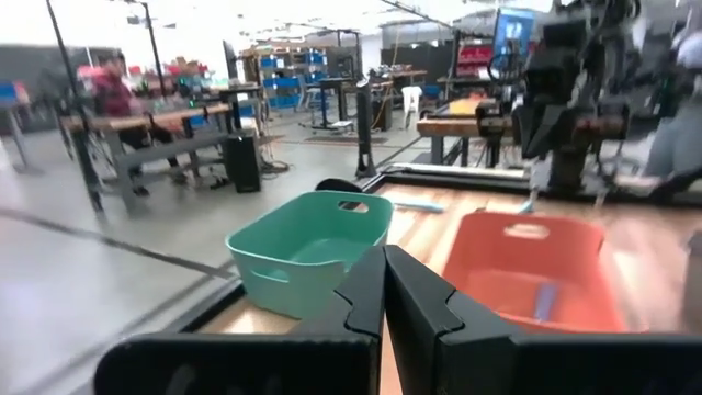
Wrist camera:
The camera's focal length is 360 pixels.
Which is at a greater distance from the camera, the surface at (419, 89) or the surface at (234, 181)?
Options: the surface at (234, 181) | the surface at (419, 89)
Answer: the surface at (419, 89)
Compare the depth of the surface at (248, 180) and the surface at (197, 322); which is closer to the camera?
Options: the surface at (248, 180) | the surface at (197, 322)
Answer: the surface at (197, 322)
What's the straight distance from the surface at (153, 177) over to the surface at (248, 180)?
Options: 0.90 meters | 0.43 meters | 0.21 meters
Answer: 0.90 meters
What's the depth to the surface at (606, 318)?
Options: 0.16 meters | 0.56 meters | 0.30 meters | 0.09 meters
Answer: 0.30 meters
